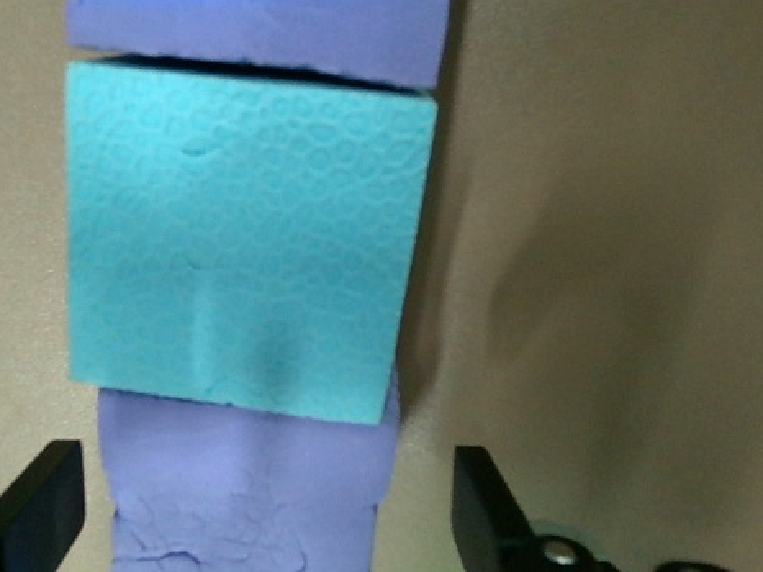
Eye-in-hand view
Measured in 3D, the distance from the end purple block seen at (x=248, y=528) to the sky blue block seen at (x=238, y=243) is 2.5in.
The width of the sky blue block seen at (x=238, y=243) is 2.4in.
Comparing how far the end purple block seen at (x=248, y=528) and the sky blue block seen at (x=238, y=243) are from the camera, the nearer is the sky blue block.
